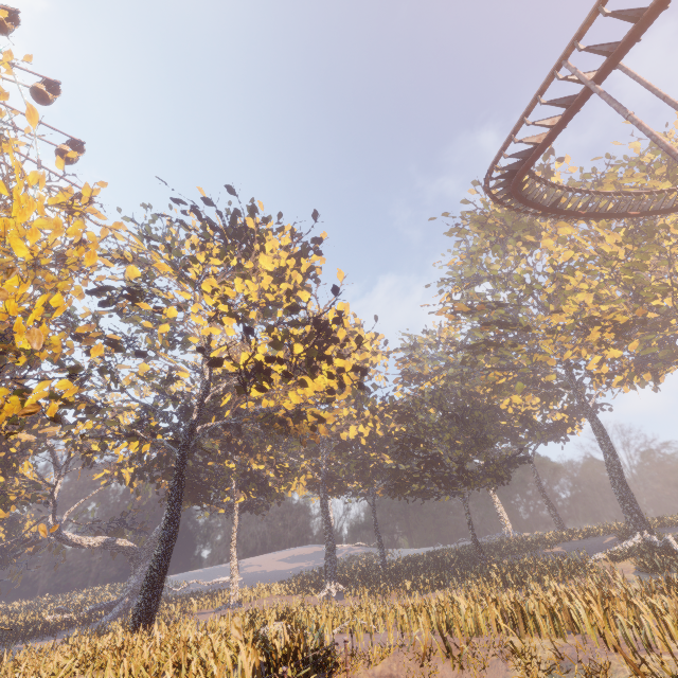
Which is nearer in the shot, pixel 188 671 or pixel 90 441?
pixel 188 671

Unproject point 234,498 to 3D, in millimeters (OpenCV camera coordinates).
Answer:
(-13496, 20620, 43844)

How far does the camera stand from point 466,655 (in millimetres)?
10680

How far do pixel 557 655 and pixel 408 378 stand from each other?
155 feet

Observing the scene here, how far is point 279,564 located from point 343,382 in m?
71.2

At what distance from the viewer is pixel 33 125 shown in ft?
26.4

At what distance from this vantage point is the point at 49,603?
55.2 meters

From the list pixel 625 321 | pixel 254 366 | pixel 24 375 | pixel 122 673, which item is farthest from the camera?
pixel 625 321

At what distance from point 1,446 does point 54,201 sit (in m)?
37.3

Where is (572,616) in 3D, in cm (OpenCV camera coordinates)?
(823, 976, 1194)

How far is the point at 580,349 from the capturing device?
3350 centimetres

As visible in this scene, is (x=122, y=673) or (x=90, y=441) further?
(x=90, y=441)

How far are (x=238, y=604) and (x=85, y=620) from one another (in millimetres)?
17378

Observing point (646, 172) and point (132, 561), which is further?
point (132, 561)

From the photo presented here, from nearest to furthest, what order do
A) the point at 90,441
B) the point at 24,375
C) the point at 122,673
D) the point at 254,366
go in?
the point at 24,375 < the point at 122,673 < the point at 254,366 < the point at 90,441

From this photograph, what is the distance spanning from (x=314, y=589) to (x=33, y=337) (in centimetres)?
4176

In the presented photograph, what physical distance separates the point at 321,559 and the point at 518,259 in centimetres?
7028

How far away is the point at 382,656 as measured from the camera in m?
10.8

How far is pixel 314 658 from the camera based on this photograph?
10.4 m

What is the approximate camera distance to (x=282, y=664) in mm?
9867

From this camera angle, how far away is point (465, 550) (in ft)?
138

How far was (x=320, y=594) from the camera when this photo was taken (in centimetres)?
3616

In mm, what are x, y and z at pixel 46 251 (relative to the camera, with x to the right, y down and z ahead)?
(-9572, -2856, 11078)
